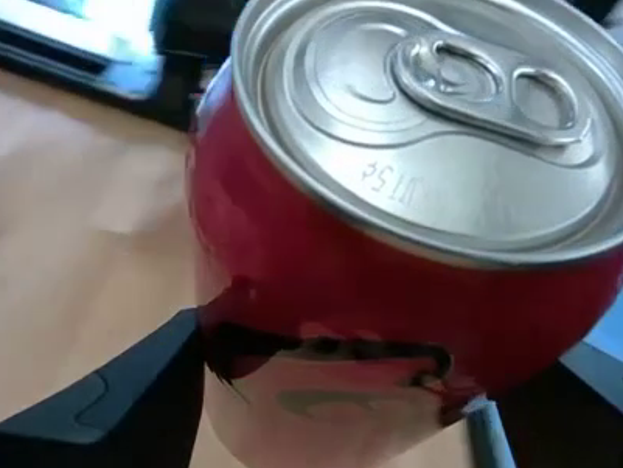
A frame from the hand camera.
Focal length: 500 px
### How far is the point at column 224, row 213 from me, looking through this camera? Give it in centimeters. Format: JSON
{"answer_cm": 6.9}

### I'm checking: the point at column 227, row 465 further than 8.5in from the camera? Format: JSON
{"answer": true}

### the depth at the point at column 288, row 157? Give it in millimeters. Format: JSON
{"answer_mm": 62}

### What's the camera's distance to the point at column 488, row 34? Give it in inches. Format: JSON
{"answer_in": 3.2}

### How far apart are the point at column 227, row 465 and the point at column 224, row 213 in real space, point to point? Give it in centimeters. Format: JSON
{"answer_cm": 31.9}

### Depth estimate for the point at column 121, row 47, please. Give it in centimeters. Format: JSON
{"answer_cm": 66.1}

